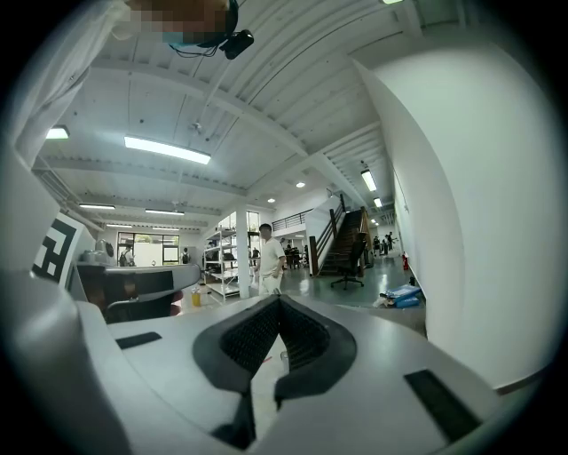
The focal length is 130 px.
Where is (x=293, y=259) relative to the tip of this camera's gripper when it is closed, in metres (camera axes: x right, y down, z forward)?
(0.636, 1.379, 6.316)

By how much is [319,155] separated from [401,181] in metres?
1.470

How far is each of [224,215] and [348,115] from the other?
4436 mm

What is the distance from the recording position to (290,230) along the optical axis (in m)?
6.600

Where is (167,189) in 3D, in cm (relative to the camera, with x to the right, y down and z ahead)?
(-288.4, -104.4, 275.0)

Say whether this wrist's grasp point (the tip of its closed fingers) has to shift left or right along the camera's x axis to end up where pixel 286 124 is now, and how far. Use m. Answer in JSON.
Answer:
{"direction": "right", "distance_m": 0.091}

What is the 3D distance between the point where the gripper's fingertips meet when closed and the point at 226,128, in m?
2.182

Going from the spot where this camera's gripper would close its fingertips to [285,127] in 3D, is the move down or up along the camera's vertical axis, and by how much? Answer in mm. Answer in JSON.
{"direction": "up", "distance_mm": 1559}

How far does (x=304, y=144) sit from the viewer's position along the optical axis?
2.021 meters

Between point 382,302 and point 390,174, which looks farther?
point 390,174

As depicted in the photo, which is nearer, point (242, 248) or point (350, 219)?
point (242, 248)

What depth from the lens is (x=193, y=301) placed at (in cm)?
260.8

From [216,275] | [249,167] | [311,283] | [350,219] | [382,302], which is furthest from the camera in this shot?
[350,219]

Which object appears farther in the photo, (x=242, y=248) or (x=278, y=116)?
(x=242, y=248)

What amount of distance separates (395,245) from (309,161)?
547.0cm

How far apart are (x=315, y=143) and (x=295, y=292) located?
2.786m

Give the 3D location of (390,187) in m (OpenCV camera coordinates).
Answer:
(3.543, -1.406, 3.517)

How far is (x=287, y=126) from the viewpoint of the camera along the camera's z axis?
166.1cm

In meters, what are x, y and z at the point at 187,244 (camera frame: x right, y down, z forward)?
(-4.249, 0.653, 5.435)

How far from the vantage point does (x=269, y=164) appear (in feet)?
8.318

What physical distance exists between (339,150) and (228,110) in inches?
77.95

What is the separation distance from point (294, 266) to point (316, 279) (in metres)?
2.923

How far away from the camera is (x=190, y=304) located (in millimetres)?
2654

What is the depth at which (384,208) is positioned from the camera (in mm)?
4506

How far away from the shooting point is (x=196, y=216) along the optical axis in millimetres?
4802

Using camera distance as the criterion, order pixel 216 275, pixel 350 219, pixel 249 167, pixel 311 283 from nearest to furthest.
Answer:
pixel 249 167 → pixel 311 283 → pixel 216 275 → pixel 350 219

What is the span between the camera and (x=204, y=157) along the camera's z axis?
5.075ft
